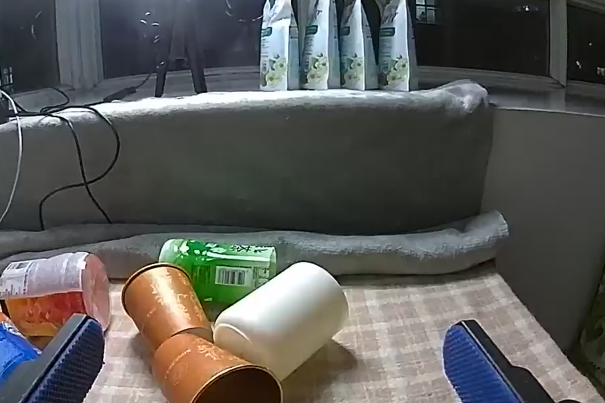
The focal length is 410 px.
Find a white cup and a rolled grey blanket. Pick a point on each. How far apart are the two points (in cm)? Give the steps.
White cup: pixel (285, 316), depth ≈ 30.2 cm
Rolled grey blanket: pixel (369, 243), depth ≈ 44.7 cm
Difference across the image ≈ 10.6 cm
Depth difference = 44.7 − 30.2 = 14.5 cm
Distance = √(difference across the image² + depth difference²) = √(10.6² + 14.5²) = 18.0 cm
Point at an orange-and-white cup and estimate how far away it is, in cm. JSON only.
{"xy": [52, 293], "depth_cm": 33.2}
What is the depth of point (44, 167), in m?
0.487
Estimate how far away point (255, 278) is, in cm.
39.5
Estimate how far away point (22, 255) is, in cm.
48.4
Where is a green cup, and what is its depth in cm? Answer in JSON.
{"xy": [222, 267], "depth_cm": 40.3}
